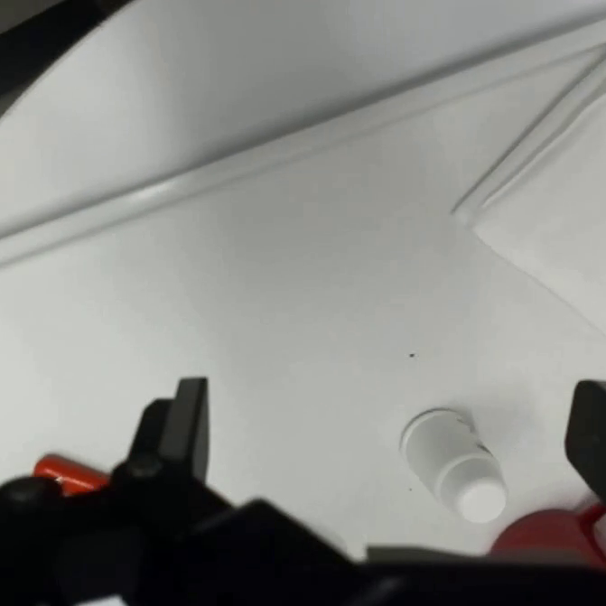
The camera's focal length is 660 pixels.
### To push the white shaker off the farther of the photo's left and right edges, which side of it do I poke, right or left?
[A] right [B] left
[A]

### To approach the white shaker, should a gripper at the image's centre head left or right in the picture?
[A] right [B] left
[A]

